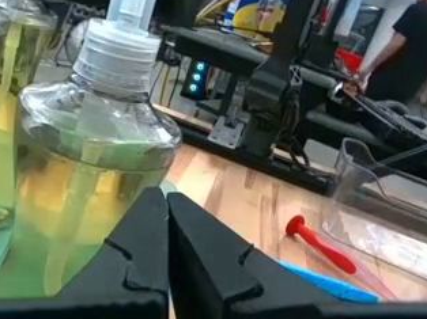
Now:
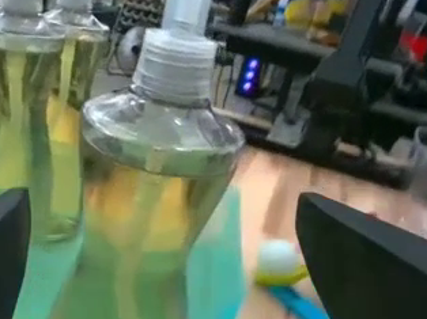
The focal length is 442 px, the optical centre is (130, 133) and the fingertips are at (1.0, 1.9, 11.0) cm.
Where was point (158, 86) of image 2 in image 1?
[99, 77]
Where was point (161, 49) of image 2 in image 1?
[104, 40]
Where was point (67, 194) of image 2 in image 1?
[3, 183]
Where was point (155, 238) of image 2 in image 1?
[87, 230]
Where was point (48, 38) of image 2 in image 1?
out of view
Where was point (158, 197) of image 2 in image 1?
[92, 189]
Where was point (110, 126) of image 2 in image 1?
[48, 115]
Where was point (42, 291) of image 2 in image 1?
out of view
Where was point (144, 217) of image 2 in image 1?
[77, 209]
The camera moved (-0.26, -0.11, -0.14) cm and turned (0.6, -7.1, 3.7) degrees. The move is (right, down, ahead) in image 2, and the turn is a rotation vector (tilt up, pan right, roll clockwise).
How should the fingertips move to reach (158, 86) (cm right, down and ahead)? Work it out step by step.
Same point in image 1: (99, 77)
Lens distortion: small
Without the rotation = (99, 77) rotated by (-0.6, 7.1, -3.7) degrees = (150, 82)
Shift in x = 150 − 158 = -8 px, too small to triangulate
Depth ≈ 15.2 cm
Right of the camera = (x − centre x) × depth ÷ focal length = (158 − 130) × 15.2 ÷ 442 = 1.0 cm
Down from the camera = (y − centre y) × depth ÷ focal length = (86 − 133) × 15.2 ÷ 442 = -1.6 cm
Offset = (right, down, depth) − fingertips = (1.0, -1.6, 15.2) − (1.0, 1.9, 11.0) = (0.0, -3.5, 4.2) cm
Between the fingers? no
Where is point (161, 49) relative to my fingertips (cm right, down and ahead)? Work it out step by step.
Same point in image 1: (104, 40)
Lens distortion: small
Without the rotation = (104, 40) rotated by (-0.6, 7.1, -3.7) degrees = (153, 45)
Shift in x = 153 − 161 = -8 px, too small to triangulate
Depth ≈ 14.8 cm
Right of the camera = (x − centre x) × depth ÷ focal length = (161 − 130) × 14.8 ÷ 442 = 1.0 cm
Down from the camera = (y − centre y) × depth ÷ focal length = (49 − 133) × 14.8 ÷ 442 = -2.8 cm
Offset = (right, down, depth) − fingertips = (1.0, -2.8, 14.8) − (1.0, 1.9, 11.0) = (0.0, -4.7, 3.8) cm
Between the fingers? no
